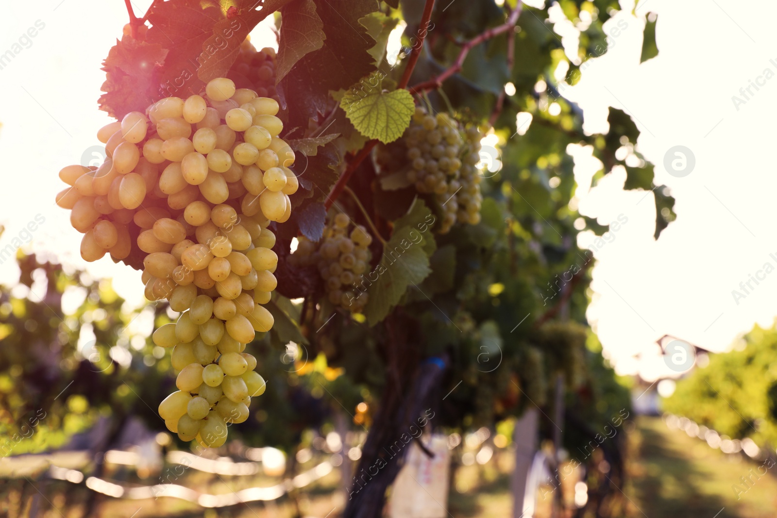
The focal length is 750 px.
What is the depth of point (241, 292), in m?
0.47
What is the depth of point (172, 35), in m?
0.50
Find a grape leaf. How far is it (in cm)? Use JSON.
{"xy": [396, 273], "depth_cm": 71.3}
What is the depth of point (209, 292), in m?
0.48
